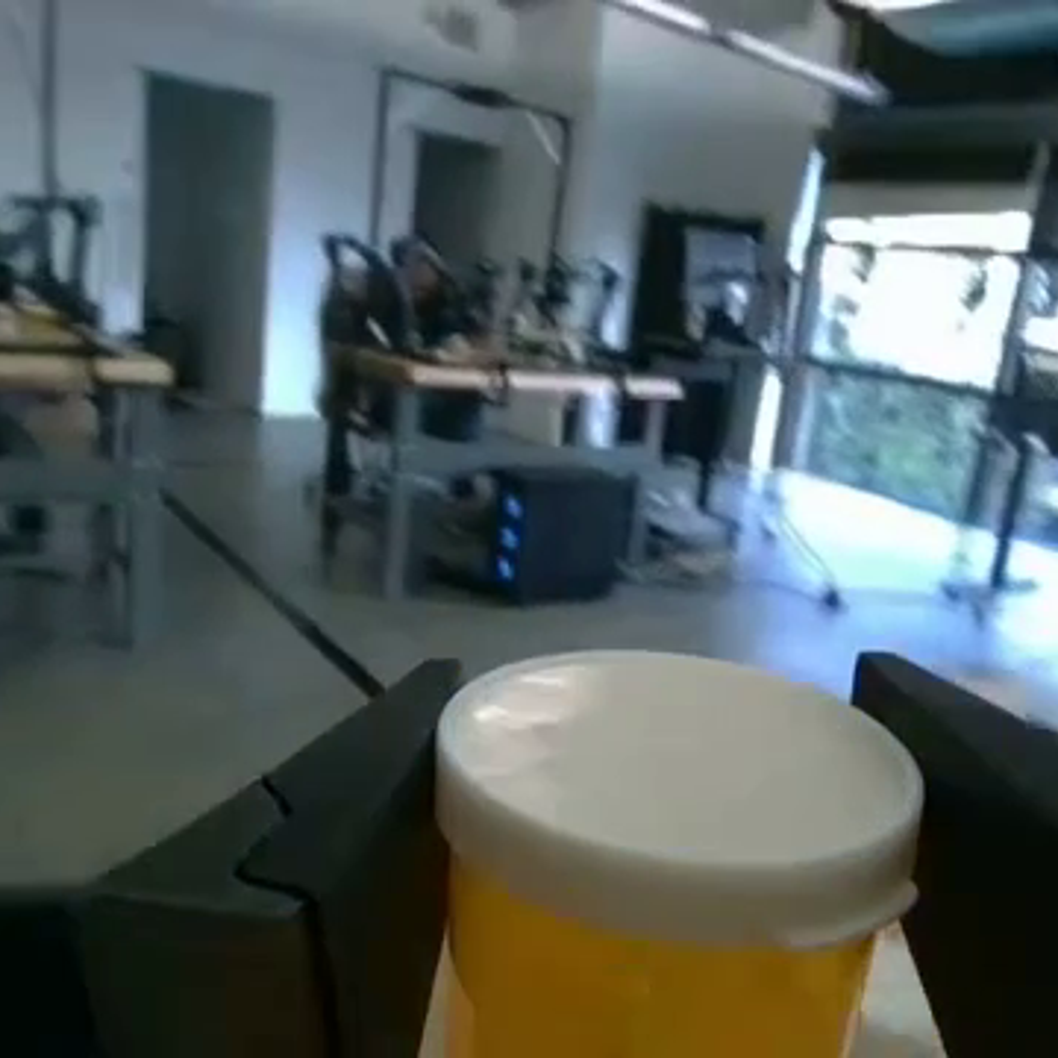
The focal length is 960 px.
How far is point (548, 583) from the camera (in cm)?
340.5
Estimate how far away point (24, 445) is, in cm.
266.1
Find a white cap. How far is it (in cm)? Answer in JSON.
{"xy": [683, 771], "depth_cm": 8.0}
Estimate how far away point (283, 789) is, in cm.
7.3
